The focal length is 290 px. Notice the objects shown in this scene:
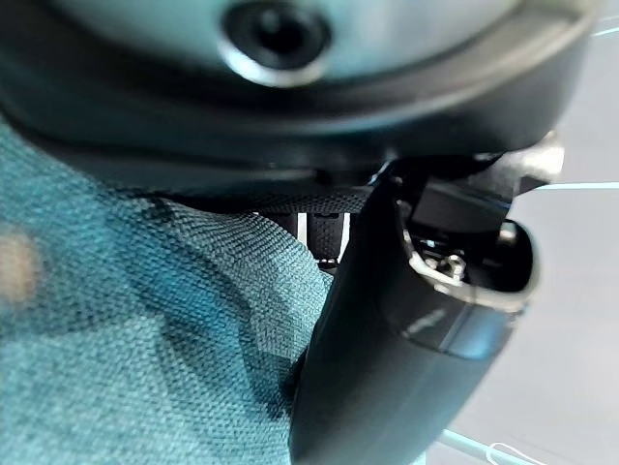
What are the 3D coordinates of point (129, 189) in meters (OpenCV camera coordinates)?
(-0.049, -0.014, 0.075)

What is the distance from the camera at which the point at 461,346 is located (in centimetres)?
6.2

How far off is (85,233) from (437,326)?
0.082 meters

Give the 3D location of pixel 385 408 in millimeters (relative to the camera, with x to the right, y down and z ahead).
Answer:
(16, 42, 75)

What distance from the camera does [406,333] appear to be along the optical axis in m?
0.064

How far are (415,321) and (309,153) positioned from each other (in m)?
0.042

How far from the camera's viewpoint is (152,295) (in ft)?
0.243

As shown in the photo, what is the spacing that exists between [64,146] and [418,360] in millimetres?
90

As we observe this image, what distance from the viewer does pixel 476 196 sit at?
65 mm

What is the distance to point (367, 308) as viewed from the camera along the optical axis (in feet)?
0.224

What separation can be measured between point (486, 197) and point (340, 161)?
0.033 m

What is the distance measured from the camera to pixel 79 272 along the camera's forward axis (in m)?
0.066

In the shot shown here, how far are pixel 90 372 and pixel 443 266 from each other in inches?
3.15

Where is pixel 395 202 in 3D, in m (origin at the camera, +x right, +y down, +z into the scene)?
(0.016, -0.009, 0.067)

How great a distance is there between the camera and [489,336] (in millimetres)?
61

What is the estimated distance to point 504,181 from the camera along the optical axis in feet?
0.216

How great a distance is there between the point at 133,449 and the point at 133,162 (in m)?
0.063

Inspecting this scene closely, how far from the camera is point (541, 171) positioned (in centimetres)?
6.6
